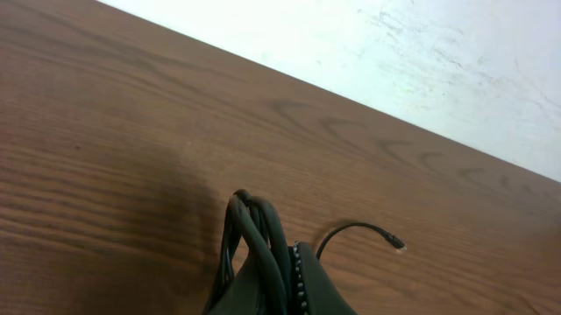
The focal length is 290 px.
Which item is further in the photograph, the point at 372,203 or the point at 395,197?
the point at 395,197

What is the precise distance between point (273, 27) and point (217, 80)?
12.3cm

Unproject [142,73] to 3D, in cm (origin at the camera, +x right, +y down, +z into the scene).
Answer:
(-17.4, -10.5, 35.3)

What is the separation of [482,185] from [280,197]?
0.457 m

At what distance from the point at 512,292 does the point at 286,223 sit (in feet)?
1.133

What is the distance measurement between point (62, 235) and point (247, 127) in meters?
0.223

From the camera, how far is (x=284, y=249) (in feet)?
0.277

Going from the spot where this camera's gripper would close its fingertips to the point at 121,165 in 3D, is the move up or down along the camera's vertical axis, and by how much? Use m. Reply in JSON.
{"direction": "up", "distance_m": 0.026}

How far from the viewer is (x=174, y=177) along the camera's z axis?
0.282 meters

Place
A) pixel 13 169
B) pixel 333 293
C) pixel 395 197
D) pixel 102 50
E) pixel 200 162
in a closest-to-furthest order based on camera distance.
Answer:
pixel 333 293 < pixel 13 169 < pixel 200 162 < pixel 102 50 < pixel 395 197

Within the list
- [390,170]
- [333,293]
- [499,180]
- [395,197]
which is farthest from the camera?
[499,180]

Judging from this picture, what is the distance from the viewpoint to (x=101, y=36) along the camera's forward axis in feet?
1.188

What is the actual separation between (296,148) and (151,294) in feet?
0.790

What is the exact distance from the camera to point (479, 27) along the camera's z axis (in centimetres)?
44.0

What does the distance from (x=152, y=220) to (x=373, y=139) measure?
14.53 inches

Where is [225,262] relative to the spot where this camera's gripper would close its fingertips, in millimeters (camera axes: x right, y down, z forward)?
(-48, 57, 149)

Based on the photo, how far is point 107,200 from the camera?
241 millimetres

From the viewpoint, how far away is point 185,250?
0.796ft

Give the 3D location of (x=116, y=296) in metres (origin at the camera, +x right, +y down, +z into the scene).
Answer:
(-0.119, 0.100, 0.202)

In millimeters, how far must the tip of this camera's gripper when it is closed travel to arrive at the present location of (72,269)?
189

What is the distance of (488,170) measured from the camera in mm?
609

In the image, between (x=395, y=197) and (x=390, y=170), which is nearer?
(x=395, y=197)

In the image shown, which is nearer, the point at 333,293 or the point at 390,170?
the point at 333,293

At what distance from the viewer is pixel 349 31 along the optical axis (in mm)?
441

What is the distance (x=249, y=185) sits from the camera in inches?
12.38

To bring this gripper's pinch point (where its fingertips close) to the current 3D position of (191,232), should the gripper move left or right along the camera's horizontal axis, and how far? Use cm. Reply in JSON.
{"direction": "left", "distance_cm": 8.1}

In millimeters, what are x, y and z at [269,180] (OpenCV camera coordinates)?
(-15, 27, 332)
